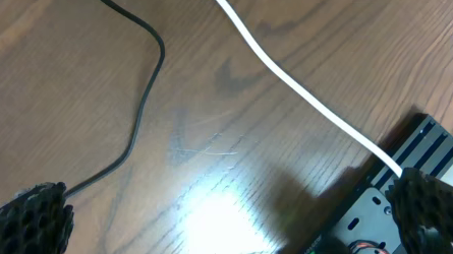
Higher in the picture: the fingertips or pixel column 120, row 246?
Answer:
the fingertips
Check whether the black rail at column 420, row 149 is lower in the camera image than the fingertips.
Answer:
nope
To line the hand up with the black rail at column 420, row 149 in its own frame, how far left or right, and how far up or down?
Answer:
22.5cm to the right and 14.5cm down
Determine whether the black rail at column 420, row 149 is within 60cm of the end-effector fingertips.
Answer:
yep
